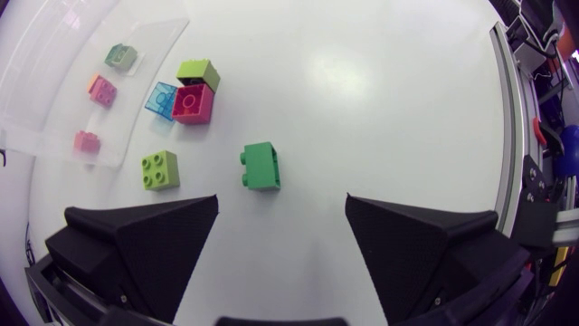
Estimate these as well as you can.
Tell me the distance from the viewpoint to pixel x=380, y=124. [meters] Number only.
0.168

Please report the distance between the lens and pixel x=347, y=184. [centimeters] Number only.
15.9

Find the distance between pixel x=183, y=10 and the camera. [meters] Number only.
0.245

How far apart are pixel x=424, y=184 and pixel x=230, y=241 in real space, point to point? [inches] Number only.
7.0

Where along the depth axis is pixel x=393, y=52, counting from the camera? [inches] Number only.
7.3

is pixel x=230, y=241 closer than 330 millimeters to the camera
Yes

